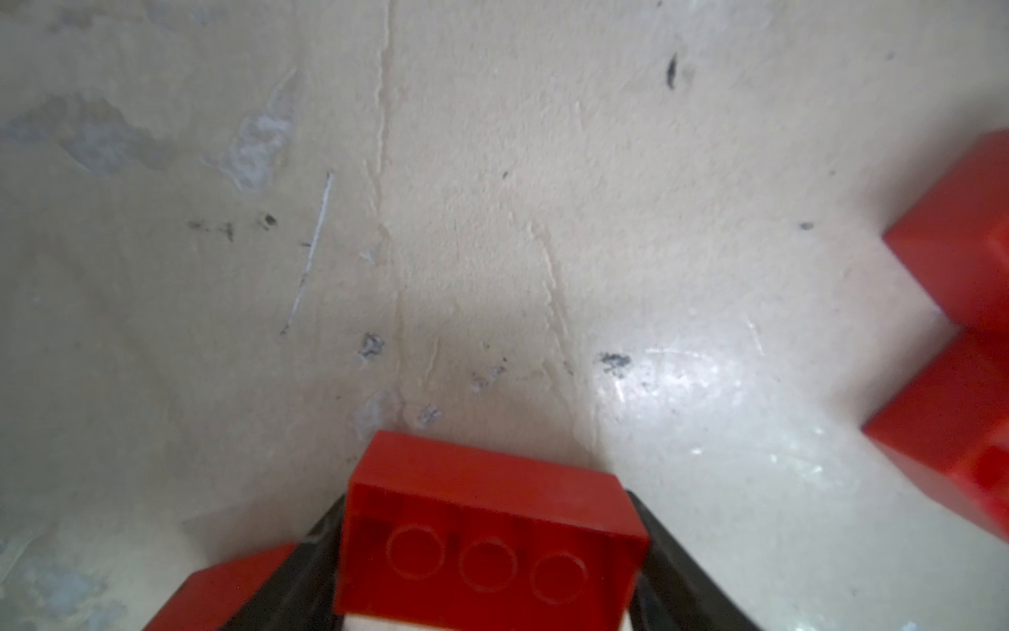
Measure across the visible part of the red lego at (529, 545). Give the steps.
Actual span ≈ 6.6 cm
Edge pixels: (344, 520), (642, 561)
Span in the image = √((642 − 344)² + (561 − 520)²) = 301 px
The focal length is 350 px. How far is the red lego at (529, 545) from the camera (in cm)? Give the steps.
Depth = focal length × actual span ÷ span in the image = 350 × 6.6 ÷ 301 = 7.7 cm
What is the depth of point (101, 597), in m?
0.106
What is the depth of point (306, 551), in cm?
7.0
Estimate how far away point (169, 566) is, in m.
0.104
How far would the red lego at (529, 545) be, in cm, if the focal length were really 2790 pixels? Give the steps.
Depth = focal length × actual span ÷ span in the image = 2790 × 6.6 ÷ 301 = 61.2 cm
